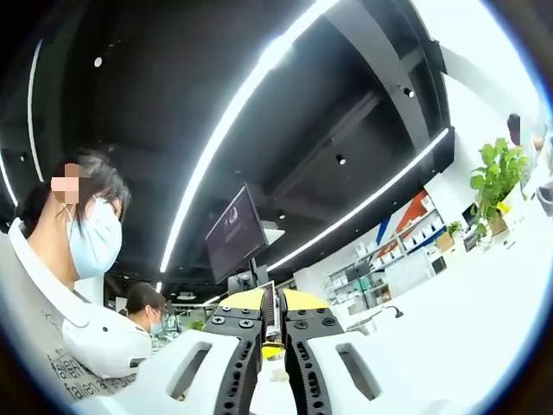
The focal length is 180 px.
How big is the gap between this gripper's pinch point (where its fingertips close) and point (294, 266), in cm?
631.0

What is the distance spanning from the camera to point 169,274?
4.975 meters

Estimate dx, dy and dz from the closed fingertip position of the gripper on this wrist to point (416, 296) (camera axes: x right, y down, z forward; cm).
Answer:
(69.9, 39.2, 49.9)

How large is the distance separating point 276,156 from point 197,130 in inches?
49.69

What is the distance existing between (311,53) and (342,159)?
5.366ft

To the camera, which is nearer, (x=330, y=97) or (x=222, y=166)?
(x=330, y=97)

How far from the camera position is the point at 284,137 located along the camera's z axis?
2559 mm

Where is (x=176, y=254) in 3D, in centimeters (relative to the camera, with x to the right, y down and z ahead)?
(-260.6, 124.3, 424.7)

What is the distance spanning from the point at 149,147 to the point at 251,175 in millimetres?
1751

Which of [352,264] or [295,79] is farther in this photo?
[352,264]

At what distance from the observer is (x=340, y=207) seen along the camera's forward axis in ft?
13.432

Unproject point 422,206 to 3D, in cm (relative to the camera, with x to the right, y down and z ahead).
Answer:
(424.3, -4.8, 395.1)

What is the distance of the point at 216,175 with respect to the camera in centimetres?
283.6

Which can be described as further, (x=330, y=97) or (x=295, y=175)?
(x=295, y=175)

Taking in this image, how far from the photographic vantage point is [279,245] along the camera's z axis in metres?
4.828

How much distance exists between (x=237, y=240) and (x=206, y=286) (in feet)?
19.115

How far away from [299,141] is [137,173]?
8.876 ft

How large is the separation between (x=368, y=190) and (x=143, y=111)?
15.031 ft

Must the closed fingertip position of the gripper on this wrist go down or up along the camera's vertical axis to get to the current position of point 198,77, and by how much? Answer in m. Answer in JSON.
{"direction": "up", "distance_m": 1.624}

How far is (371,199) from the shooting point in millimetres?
3565

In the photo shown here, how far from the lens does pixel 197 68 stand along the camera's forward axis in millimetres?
1544

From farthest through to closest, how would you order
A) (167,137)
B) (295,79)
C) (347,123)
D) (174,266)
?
(174,266)
(347,123)
(167,137)
(295,79)

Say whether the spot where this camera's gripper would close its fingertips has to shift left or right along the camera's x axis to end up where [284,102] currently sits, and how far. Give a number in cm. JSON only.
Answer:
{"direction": "right", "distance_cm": 12.2}

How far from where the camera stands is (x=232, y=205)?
1.031m

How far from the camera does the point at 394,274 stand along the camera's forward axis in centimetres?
128.5

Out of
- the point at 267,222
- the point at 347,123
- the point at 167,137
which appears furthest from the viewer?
the point at 267,222

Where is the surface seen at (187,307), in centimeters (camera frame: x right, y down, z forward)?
(-316.8, 360.0, 534.0)
